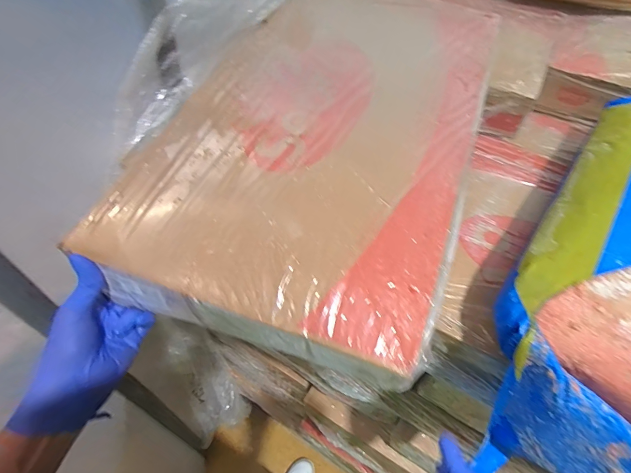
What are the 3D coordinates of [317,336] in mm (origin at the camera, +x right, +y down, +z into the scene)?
(3, 89, 314)

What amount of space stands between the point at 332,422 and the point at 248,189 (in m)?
0.613

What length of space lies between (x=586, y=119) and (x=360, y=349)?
713mm

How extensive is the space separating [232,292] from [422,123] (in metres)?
0.304

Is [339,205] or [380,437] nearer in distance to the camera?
[339,205]

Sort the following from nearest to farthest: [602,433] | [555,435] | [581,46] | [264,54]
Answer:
1. [602,433]
2. [555,435]
3. [264,54]
4. [581,46]

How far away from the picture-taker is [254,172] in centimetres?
40.1

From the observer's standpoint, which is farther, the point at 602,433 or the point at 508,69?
the point at 508,69

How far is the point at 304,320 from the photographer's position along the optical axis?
0.319 metres

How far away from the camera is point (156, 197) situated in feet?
1.316

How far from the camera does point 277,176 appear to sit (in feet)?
1.293

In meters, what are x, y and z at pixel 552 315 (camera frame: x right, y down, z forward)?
(0.220, 0.073, 0.307)

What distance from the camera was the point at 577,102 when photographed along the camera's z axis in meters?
0.684

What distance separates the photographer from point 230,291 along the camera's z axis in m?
0.343

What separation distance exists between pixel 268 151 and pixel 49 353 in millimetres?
289

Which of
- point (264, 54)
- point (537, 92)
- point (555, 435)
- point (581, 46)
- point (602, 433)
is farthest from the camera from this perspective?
point (581, 46)

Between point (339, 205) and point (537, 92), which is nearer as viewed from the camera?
point (339, 205)

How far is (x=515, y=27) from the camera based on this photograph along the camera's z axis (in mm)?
750

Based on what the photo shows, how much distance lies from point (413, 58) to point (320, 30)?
0.174m

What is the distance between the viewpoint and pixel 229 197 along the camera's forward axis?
15.09 inches

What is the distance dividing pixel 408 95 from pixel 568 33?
568 mm

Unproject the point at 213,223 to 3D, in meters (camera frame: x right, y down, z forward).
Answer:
(-0.104, -0.013, 0.370)

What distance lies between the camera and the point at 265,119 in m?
0.449
